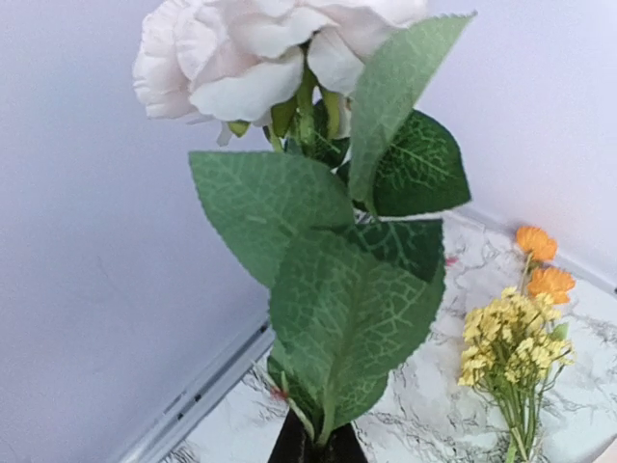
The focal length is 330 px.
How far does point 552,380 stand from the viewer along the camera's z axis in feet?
0.921

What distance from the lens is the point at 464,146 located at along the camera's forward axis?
428 mm

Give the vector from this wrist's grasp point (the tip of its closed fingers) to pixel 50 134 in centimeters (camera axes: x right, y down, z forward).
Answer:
(-14.7, -11.0, 3.9)

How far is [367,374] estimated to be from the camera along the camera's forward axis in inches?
2.77

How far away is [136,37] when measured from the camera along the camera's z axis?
0.482 ft

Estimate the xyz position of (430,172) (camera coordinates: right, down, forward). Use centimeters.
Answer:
(3.2, -1.8, 8.6)

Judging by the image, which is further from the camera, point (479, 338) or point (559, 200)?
point (559, 200)

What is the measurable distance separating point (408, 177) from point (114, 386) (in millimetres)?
308

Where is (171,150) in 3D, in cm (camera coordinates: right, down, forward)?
(-10.1, -6.1, 20.9)

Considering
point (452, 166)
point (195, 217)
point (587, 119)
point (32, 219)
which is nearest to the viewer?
point (452, 166)

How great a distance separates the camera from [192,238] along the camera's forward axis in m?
0.264

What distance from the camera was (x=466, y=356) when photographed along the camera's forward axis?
293 mm

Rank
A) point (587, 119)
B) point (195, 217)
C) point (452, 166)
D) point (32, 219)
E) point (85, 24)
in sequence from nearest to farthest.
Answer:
1. point (452, 166)
2. point (85, 24)
3. point (32, 219)
4. point (195, 217)
5. point (587, 119)

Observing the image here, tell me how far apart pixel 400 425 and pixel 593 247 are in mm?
382

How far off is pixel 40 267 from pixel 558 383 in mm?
495

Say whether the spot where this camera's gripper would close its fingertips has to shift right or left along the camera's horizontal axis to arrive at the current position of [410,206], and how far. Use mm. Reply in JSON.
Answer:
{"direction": "right", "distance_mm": 27}

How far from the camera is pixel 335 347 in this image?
0.067 meters

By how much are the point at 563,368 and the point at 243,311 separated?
39.4cm

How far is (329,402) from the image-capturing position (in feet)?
0.235

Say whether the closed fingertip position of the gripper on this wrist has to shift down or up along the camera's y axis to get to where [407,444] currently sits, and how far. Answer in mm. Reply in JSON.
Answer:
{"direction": "down", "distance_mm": 146}

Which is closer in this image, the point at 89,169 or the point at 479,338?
the point at 89,169

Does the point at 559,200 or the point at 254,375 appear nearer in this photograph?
the point at 254,375

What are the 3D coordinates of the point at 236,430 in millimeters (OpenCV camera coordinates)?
(-78, 192, 279)

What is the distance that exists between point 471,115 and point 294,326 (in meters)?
0.434

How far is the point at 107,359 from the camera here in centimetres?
22.9

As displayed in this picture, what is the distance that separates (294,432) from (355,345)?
1.12 inches

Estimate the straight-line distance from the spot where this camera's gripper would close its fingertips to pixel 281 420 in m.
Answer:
0.234
